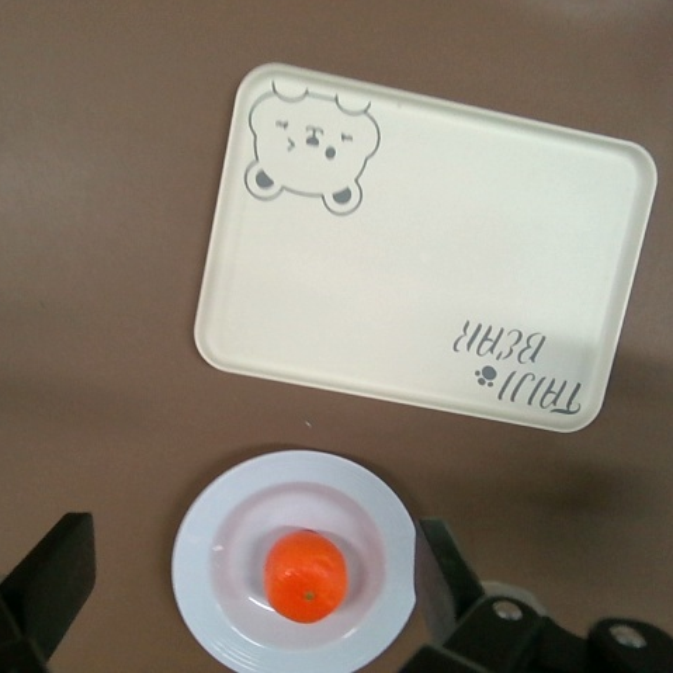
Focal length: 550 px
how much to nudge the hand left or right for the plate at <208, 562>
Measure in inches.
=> About 2.5 in left.
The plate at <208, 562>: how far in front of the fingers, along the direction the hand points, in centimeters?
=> 31.1 cm forward.
